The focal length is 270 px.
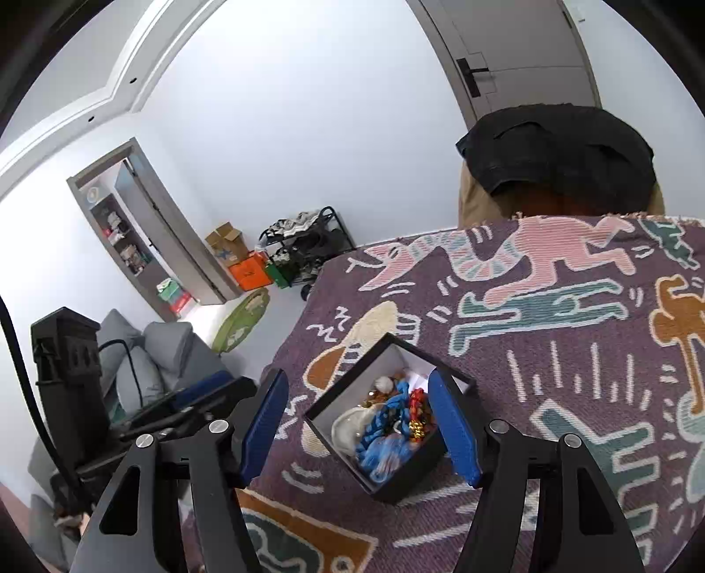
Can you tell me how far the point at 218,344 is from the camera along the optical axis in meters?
2.14

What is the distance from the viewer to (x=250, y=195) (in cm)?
196.7

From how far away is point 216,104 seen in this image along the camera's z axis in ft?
4.59

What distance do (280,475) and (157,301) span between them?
357.5 centimetres

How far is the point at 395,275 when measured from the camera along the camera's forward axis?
42.8 cm

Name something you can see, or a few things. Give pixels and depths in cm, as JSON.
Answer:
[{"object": "small black open box", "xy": [414, 467], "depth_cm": 17.0}, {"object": "patterned purple blanket", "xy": [551, 366], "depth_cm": 20.9}]

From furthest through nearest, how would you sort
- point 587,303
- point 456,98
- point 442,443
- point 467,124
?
point 467,124
point 456,98
point 587,303
point 442,443

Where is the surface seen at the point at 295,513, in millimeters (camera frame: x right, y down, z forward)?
(-60, 206, 203)

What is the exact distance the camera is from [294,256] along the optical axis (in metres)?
1.99

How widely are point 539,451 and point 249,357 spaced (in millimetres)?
1934

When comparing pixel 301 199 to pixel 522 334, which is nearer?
pixel 522 334

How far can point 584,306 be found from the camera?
0.746ft

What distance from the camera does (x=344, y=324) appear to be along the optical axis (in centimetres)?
39.2

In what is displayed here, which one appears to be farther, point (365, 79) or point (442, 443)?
point (365, 79)

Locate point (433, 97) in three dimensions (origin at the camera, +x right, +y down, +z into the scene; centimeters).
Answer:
(41.8, -112.0, 112.2)

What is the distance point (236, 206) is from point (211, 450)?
2429 millimetres

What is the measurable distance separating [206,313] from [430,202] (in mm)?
2624

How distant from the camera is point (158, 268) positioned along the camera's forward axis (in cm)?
292.7
